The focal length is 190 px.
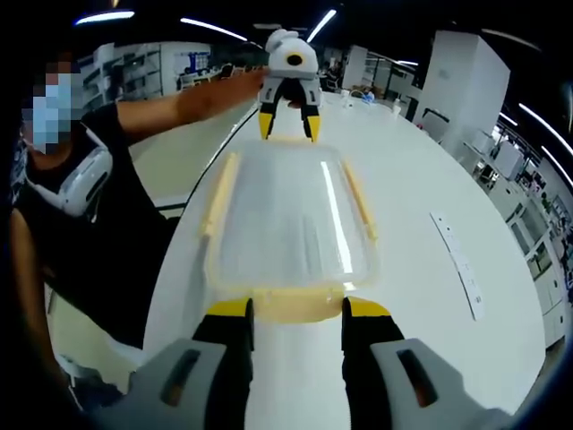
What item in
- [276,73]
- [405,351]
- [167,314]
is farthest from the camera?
[276,73]

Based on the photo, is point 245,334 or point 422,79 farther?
point 422,79

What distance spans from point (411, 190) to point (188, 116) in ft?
2.005

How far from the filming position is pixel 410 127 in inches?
40.80

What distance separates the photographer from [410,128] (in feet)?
3.321

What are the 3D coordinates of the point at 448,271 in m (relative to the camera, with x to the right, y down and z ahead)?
(0.308, 0.111, 0.280)

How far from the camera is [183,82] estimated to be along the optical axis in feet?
12.748

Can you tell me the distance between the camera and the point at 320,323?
21.8cm

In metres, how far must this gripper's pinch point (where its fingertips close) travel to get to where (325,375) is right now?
0.144

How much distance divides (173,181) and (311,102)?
1903 mm

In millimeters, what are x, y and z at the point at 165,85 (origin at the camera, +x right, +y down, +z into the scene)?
(-3550, -3570, 3201)

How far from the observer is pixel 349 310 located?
0.089 metres

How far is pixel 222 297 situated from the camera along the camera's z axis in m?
0.227

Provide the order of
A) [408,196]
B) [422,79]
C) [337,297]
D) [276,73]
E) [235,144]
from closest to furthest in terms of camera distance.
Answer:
[337,297], [276,73], [408,196], [235,144], [422,79]

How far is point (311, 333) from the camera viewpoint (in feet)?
0.680

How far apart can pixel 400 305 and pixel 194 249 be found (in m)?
0.339

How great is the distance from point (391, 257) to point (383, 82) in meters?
6.551

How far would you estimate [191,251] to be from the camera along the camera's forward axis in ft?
0.885

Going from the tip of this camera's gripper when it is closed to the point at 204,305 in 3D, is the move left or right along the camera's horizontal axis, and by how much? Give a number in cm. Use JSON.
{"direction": "left", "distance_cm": 13.6}

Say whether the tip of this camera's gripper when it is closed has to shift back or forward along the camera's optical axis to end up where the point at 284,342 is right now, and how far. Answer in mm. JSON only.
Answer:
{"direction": "forward", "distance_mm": 68}

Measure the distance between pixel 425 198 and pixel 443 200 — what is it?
0.091 m

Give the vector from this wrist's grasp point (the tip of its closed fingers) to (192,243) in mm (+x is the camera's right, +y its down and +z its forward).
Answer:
(-184, -12, 152)

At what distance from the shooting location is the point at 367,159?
539mm

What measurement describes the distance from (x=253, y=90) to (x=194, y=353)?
1.434 feet

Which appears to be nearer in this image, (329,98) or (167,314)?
(167,314)

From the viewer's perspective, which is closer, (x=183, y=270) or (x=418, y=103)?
(x=183, y=270)

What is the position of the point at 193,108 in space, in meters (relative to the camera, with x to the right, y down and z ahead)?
(-0.237, -0.251, 0.336)
